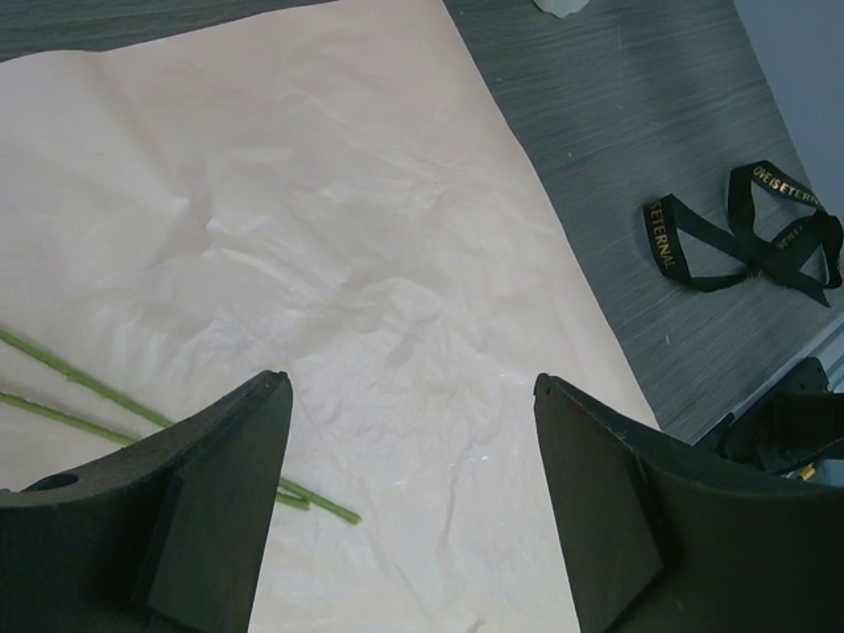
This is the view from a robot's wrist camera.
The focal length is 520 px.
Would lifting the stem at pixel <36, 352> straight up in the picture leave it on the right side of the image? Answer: no
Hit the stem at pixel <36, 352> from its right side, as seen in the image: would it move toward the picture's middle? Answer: no
